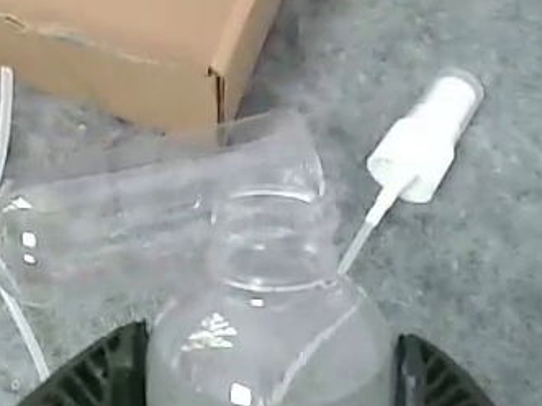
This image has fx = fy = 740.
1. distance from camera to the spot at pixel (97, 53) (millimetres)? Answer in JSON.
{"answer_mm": 208}
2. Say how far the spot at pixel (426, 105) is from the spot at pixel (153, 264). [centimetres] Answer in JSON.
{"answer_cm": 10.5}
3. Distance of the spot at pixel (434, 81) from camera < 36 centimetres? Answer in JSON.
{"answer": true}
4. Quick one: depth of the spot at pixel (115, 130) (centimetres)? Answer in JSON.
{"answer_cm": 25.7}
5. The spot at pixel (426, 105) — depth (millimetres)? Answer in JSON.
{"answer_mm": 249}
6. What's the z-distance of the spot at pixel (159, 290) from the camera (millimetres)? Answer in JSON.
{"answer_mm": 238}
